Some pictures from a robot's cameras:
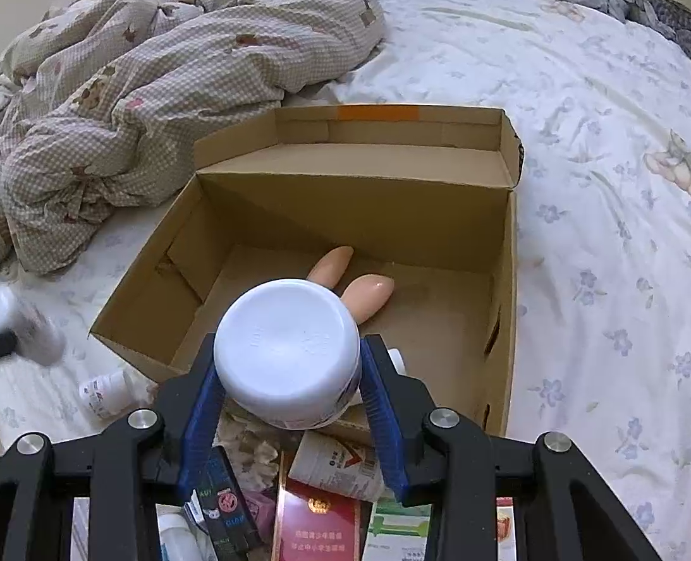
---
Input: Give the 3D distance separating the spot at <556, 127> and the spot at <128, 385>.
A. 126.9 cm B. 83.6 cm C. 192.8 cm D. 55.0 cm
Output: D.
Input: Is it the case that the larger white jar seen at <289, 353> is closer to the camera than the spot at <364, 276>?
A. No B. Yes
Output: B.
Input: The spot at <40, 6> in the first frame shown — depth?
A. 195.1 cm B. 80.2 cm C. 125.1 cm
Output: B.
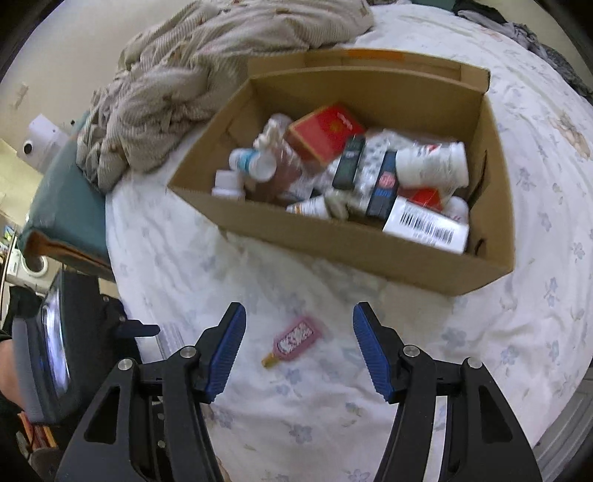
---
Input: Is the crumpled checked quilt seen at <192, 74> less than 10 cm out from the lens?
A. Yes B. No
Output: B.
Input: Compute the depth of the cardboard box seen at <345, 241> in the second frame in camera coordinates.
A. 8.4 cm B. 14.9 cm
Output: B.
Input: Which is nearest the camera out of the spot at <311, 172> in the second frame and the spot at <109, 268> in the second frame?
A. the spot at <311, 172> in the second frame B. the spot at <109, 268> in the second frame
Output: A.
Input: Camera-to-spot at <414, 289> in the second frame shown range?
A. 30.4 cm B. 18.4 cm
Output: B.
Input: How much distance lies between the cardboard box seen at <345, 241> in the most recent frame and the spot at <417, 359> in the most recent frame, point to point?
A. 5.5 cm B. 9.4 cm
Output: B.
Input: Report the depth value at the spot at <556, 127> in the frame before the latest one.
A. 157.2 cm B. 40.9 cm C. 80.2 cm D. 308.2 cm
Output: B.
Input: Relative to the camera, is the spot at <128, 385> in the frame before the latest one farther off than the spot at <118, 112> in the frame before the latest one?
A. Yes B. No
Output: B.
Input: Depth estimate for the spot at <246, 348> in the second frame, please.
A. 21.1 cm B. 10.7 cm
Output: A.
